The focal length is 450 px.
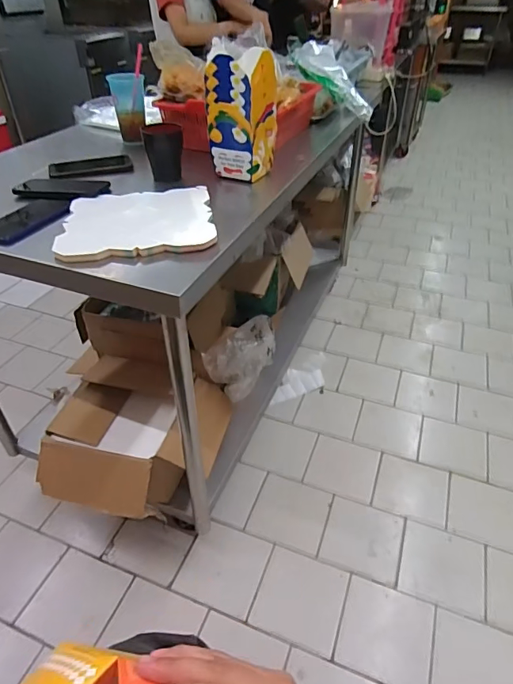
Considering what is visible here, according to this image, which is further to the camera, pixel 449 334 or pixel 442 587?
pixel 449 334

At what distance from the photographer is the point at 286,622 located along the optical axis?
3.521ft

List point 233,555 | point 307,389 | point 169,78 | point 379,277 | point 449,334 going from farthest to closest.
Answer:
point 379,277
point 449,334
point 307,389
point 233,555
point 169,78

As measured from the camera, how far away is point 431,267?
2.442 meters

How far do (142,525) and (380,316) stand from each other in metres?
1.327

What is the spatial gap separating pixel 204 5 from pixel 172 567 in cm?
222.4

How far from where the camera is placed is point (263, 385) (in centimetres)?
145.0

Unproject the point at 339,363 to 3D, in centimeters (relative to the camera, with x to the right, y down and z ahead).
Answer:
(32.5, 8.6, 178.5)

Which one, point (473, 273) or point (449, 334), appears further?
point (473, 273)

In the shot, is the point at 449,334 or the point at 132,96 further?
the point at 449,334

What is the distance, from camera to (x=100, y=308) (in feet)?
4.230

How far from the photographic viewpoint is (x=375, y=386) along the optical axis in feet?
5.522

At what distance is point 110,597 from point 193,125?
117.0 cm

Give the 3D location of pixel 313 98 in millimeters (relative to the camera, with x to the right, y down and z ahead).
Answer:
(158, -681, 1270)

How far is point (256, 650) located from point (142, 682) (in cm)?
91.4

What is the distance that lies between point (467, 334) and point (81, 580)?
1.697m

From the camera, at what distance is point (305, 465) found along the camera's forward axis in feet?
4.662

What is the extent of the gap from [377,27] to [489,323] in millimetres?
1403

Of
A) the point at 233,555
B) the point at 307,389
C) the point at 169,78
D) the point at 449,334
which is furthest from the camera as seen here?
the point at 449,334

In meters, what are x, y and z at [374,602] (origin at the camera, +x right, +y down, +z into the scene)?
(0.287, 0.635, 1.108)

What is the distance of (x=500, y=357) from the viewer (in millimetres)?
1831

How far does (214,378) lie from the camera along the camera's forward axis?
1137mm

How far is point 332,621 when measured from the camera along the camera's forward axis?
3.543 feet
